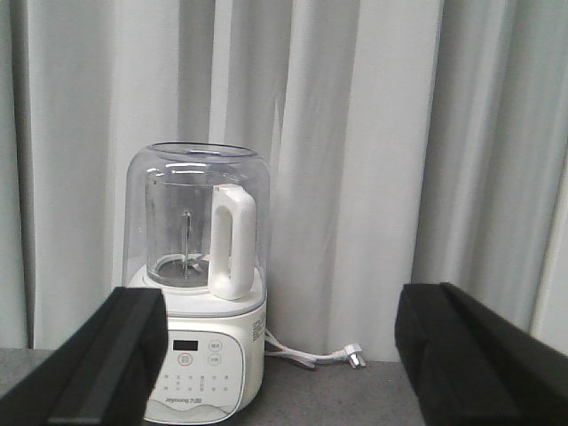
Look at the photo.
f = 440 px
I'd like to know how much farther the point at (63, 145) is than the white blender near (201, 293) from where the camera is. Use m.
0.089
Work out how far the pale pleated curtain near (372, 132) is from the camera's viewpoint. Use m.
0.723
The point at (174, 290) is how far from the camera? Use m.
0.587
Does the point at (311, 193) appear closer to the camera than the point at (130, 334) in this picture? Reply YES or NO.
NO
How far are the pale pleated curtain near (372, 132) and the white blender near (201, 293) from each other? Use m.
0.372
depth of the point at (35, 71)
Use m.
0.640
